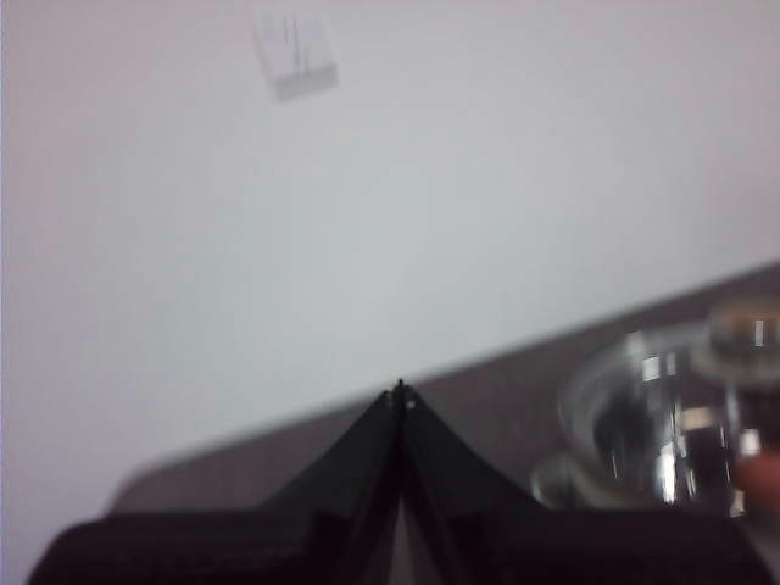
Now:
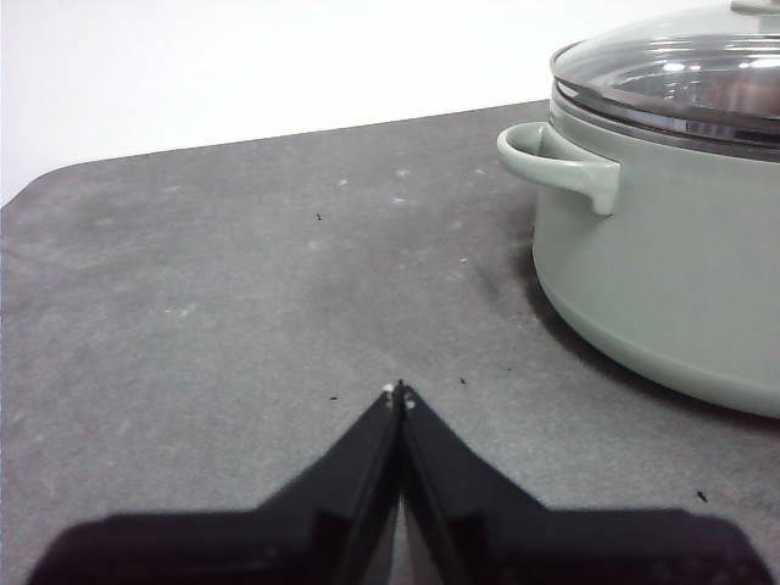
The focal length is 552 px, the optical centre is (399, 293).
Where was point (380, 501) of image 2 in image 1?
on the gripper
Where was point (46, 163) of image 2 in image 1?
[134, 475]
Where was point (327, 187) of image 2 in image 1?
hidden
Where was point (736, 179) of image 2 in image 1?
hidden
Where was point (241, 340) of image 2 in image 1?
out of view
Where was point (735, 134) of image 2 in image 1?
hidden
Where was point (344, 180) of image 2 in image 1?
hidden
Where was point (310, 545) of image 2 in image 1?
on the gripper
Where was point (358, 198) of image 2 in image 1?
hidden
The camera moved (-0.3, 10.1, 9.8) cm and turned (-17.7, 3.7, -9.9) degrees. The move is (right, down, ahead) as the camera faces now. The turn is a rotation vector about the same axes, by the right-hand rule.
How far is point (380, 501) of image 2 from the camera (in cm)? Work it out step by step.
In image 1: it moves with the camera, so can't triangulate
Depth ≈ 10.1 cm
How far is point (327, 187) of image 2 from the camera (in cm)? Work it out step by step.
In image 1: hidden, so can't triangulate
Depth ≈ 56.8 cm
